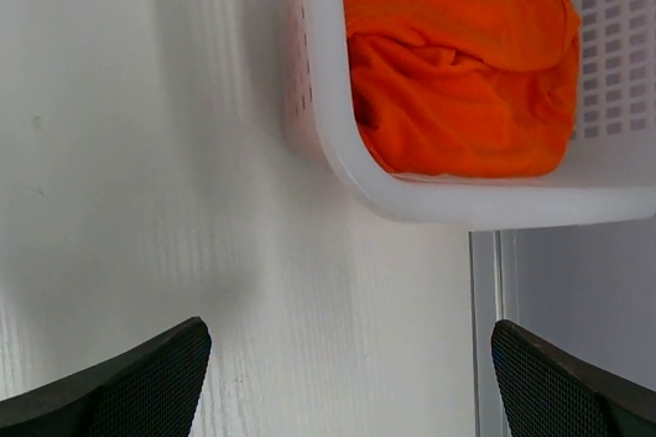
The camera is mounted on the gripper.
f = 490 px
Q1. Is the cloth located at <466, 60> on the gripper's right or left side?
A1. Right

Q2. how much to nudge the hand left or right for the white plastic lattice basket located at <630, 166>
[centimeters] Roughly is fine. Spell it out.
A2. Right by seventeen centimetres

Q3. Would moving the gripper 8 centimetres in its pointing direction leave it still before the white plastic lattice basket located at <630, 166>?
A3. Yes

